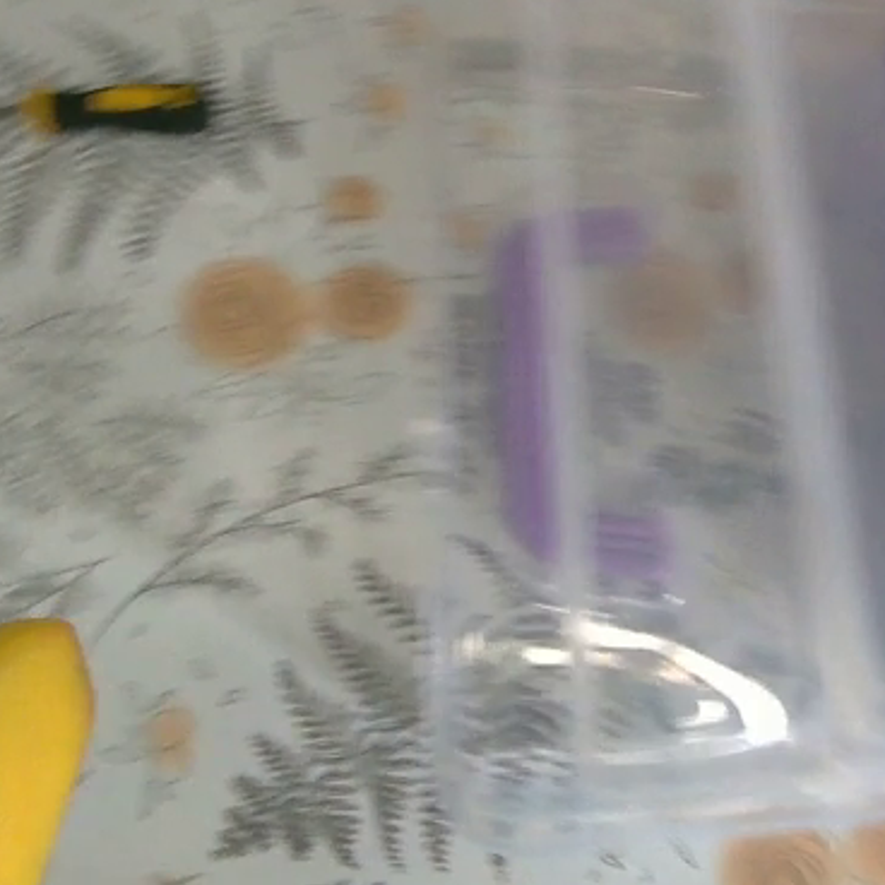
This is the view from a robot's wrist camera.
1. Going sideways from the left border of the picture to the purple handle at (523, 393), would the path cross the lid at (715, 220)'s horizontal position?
no
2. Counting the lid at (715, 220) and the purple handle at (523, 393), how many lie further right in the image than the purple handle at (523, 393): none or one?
one
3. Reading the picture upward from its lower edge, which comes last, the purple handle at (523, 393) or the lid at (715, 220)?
the lid
